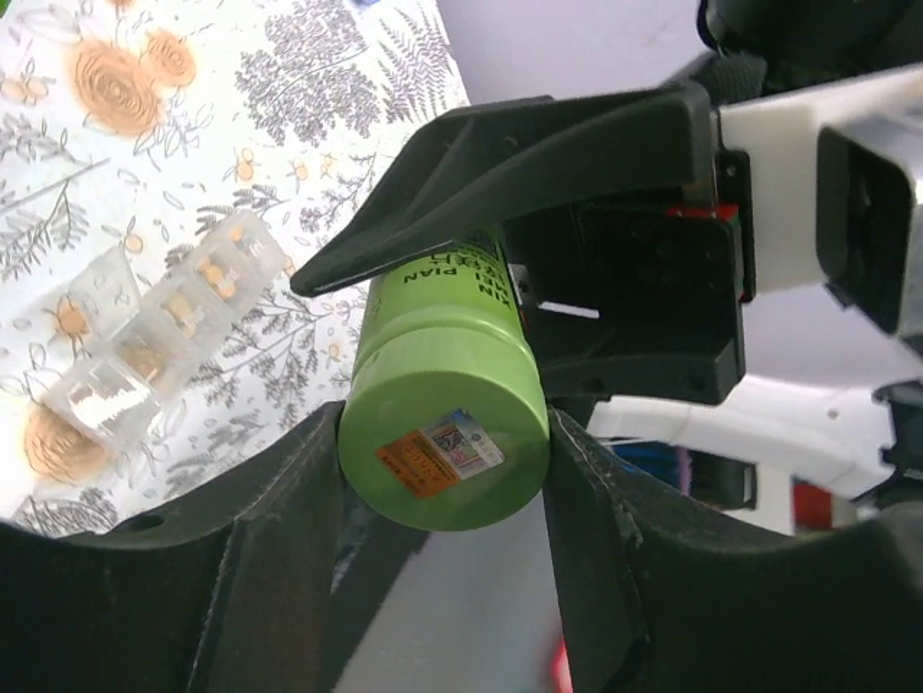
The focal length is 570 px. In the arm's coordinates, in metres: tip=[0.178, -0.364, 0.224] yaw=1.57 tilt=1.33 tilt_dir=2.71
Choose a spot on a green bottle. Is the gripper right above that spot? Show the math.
Green bottle: pixel (443, 425)
Where the gripper would land: (56, 434)
Offset right in the image ≈ -0.023 m, after correcting for the viewing angle (in raw pixels, the point is right of the landing spot)
Offset up in the image ≈ -0.003 m
Image right, in the arm's axes = (cos(yaw), sin(yaw)) = (cos(1.57), sin(1.57)) = (0.001, 1.000)
Image up, in the arm's axes = (-sin(yaw), cos(yaw)) = (-1.000, 0.001)
Move = offset right · image right + offset up · image up = -0.023 · (0.001, 1.000) + (-0.003) · (-1.000, 0.001) = (0.003, -0.023) m
New position = tip + move = (0.178, -0.364) + (0.003, -0.023) = (0.181, -0.387) m
Distance to move = √(0.003² + (-0.023)²) = 0.023 m
Lined up (within 0.02 m)? 0.023 ≥ 0.02, so no
